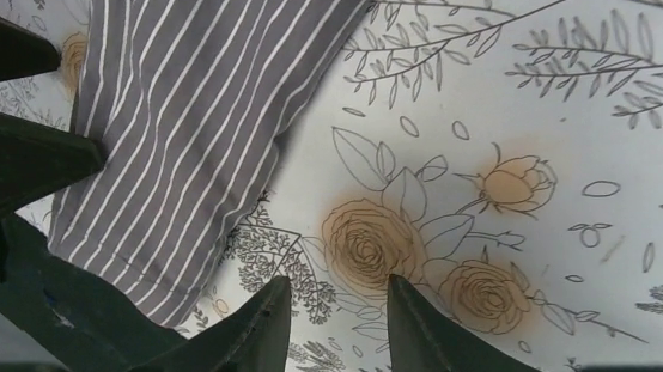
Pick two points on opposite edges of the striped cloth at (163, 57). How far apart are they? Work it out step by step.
Real size ≈ 7.5 cm
Edges: (92, 15), (285, 129)
Size in pixels = √((285 - 92)² + (129 - 15)²) = 224 px
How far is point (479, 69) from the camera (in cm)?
12.4
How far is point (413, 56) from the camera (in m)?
0.131
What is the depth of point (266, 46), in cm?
13.8
